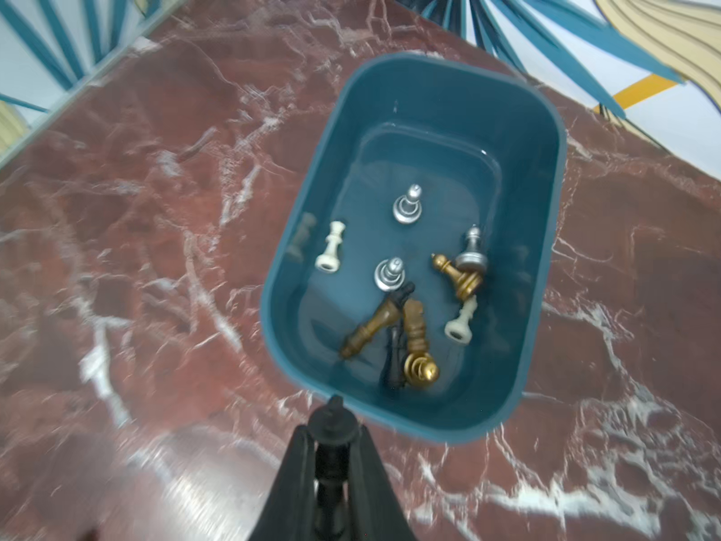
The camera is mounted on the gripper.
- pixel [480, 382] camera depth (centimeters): 21.6
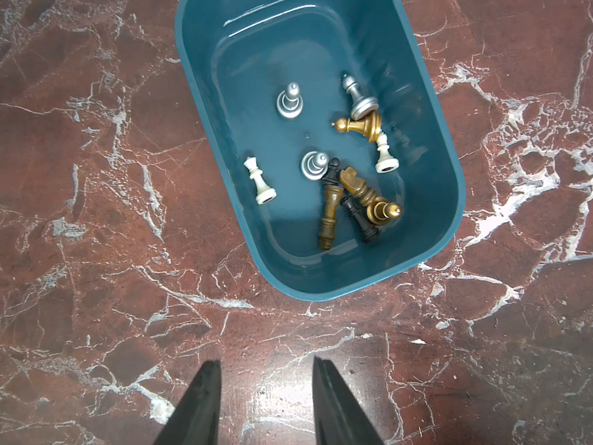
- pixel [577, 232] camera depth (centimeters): 31.0
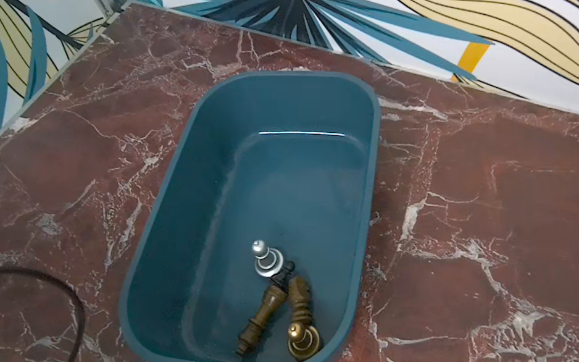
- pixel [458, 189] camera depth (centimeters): 35.8
